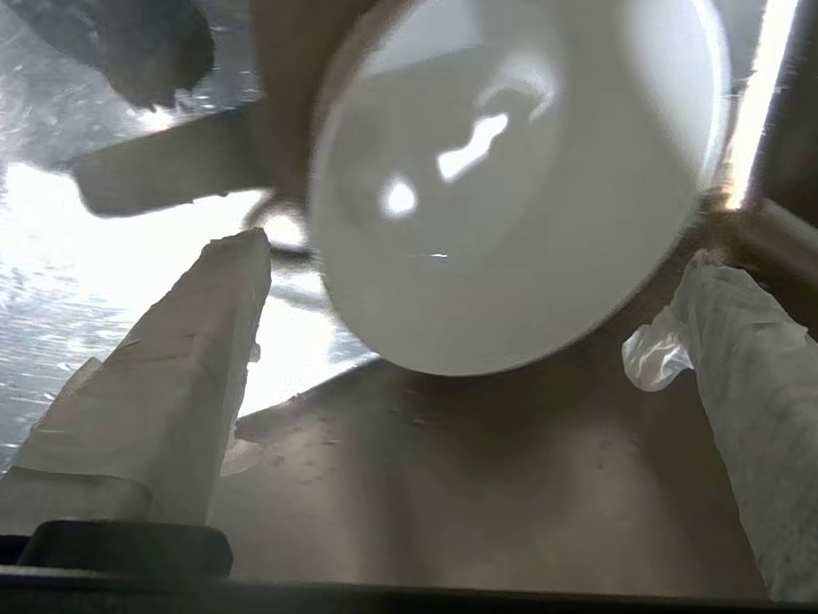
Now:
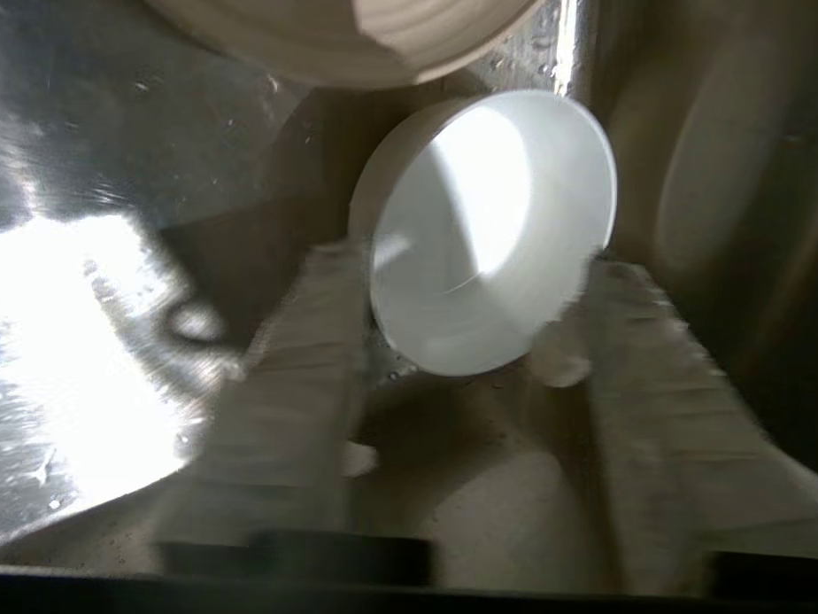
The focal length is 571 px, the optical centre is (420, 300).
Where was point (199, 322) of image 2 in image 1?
[296, 221]
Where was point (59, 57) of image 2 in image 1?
out of view
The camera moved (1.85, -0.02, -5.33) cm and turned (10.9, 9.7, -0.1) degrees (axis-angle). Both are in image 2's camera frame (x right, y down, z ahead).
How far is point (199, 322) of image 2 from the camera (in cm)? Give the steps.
In image 1: (296, 221)
Lens distortion: small
Corrected for the turn = (296, 221) rotated by (-10.9, -9.7, 0.1) degrees = (191, 329)
Shift in x = 191 - 199 = -8 px, too small to triangulate
Estimated depth ≈ 22.7 cm
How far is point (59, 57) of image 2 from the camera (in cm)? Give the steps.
In image 1: out of view, so can't triangulate
Estimated depth ≈ 17.1 cm
